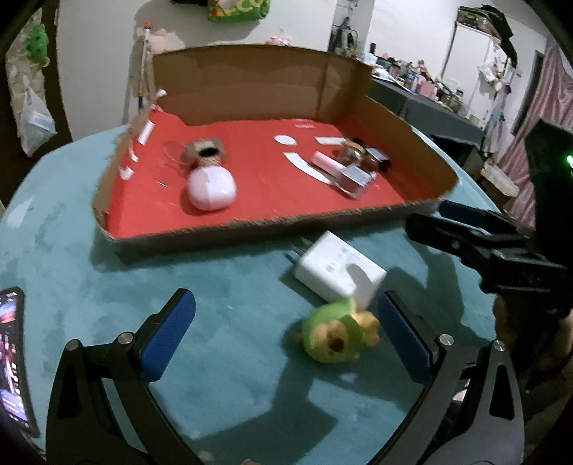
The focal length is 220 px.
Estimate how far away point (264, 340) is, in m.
0.137
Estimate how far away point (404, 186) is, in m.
0.272
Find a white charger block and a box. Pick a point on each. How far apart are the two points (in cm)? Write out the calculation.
White charger block: pixel (331, 268), depth ~ 15.5 cm
Box: pixel (255, 84), depth ~ 30.0 cm
Gap in the image plane ~ 27.4 cm
Depth gap = 30.0 - 15.5 = 14.5 cm
Straight-line distance = sqrt(gap in the image plane**2 + depth gap**2) = sqrt(27.4**2 + 14.5**2) = 31.0 cm
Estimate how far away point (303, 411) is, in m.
0.106
